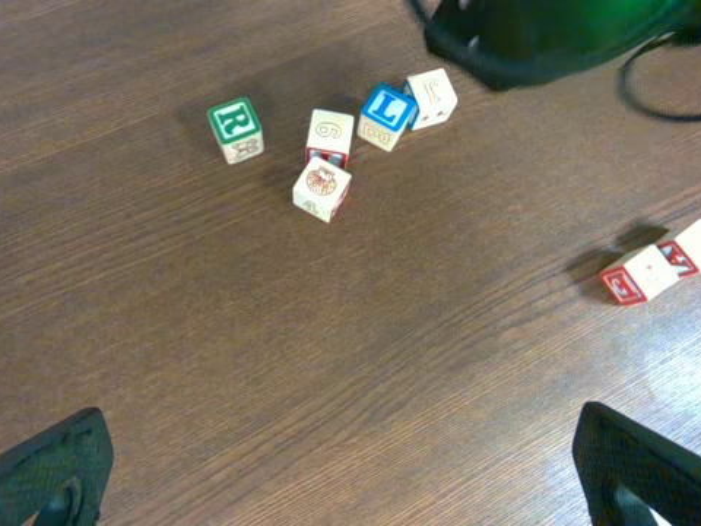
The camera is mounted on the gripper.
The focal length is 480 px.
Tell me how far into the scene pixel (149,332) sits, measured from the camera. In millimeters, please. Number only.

318

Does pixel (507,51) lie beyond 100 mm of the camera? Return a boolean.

True

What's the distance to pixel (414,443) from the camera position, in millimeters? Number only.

316

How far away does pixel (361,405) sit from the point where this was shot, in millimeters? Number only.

319

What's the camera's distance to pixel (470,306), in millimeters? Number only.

344

